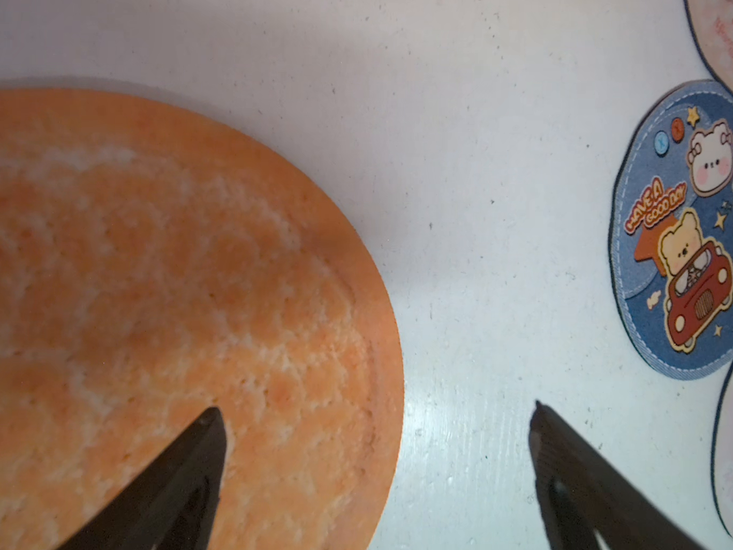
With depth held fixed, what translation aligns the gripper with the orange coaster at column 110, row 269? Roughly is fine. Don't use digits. Left eight centimetres / up two centimetres
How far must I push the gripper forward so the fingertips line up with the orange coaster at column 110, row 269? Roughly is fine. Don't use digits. Three centimetres
